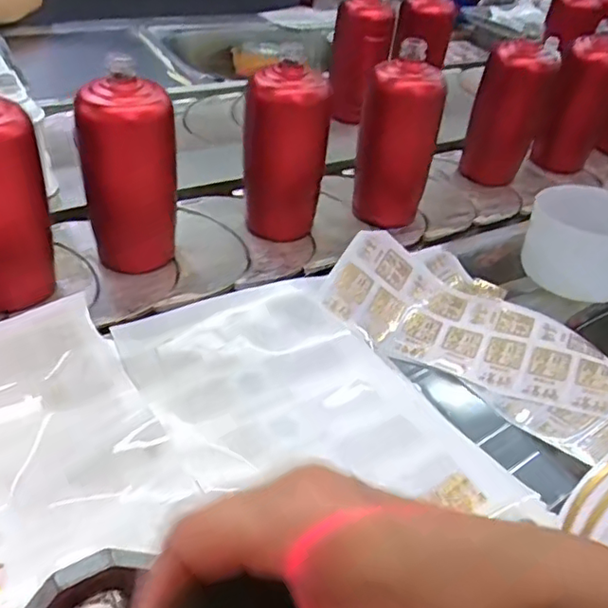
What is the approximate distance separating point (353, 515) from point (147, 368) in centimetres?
32.9

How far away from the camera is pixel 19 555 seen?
1.024 feet

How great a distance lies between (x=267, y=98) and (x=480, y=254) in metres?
0.30

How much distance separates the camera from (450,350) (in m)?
0.57

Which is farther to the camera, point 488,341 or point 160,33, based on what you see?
point 160,33

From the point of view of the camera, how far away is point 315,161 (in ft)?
2.01

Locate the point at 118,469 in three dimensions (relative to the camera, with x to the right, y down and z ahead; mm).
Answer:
(-109, 97, 358)

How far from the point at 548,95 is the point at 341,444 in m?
0.64

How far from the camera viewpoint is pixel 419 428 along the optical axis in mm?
485

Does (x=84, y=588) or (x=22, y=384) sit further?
(x=22, y=384)

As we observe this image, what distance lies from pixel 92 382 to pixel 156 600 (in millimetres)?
253

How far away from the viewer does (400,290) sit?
61.0 cm

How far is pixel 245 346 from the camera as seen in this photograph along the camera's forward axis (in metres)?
0.51

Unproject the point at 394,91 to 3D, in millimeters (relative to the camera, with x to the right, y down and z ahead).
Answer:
(92, -216, 619)

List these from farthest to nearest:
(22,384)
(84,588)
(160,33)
(160,33)
(22,384)
(84,588)

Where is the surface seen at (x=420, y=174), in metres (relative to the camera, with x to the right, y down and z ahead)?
(0.126, -0.140, 0.659)

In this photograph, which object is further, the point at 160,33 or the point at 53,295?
the point at 160,33

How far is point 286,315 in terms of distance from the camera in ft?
1.75

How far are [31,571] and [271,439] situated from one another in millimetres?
197

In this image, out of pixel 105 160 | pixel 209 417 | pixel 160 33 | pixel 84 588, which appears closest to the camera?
pixel 84 588

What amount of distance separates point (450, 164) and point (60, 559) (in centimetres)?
72.8

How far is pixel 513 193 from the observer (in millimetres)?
817

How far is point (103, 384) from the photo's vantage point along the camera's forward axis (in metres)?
0.41
